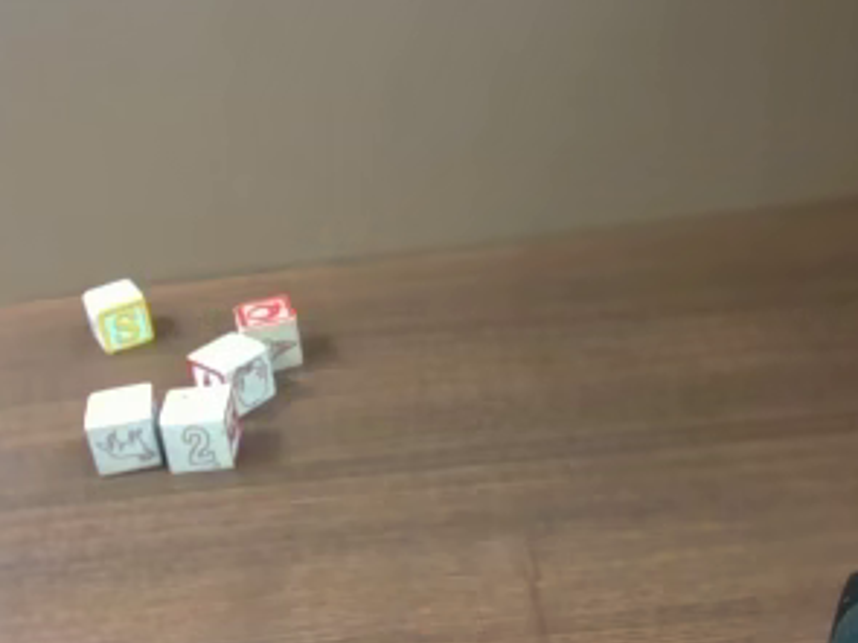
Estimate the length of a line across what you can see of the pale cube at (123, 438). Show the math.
True size ≈ 3.8 cm
Edge pixels: (115, 388), (129, 468)
Size in pixels = √((129 − 115)² + (468 − 388)²) = 81 px
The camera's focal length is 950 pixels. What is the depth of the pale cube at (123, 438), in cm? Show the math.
Depth = focal length × true size ÷ size in pixels = 950 × 3.8 ÷ 81 = 44.6 cm
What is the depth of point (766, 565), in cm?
35.2
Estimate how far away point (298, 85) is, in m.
0.60
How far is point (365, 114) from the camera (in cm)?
60.9
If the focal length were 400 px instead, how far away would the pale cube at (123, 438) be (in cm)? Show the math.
Depth = focal length × true size ÷ size in pixels = 400 × 3.8 ÷ 81 = 18.8 cm
